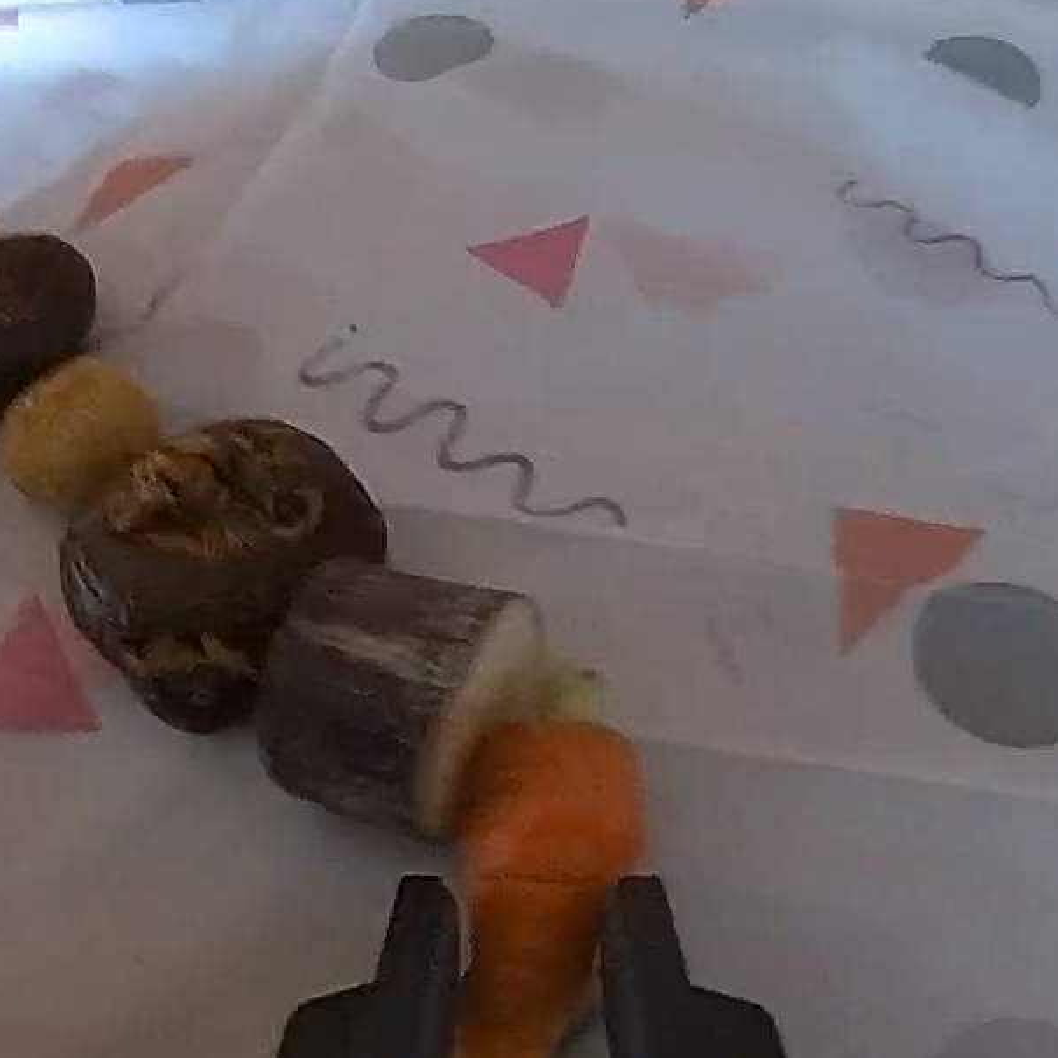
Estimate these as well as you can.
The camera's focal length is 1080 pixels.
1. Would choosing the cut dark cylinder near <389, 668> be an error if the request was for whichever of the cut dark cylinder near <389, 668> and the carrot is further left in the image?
no
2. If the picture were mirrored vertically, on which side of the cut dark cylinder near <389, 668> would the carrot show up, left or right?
right
